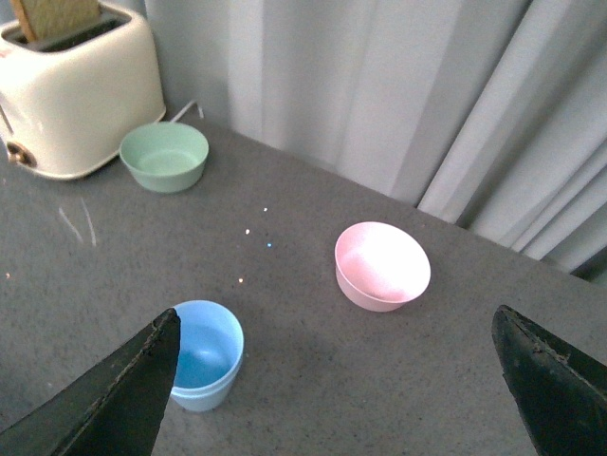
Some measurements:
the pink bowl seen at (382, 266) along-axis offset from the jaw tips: 33.5 centimeters.
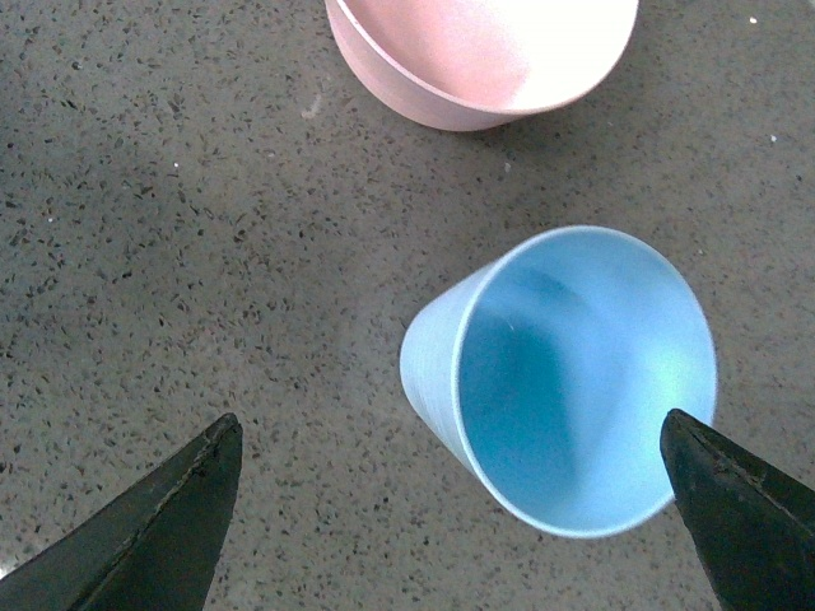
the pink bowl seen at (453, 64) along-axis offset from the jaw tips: 15.2 centimeters.
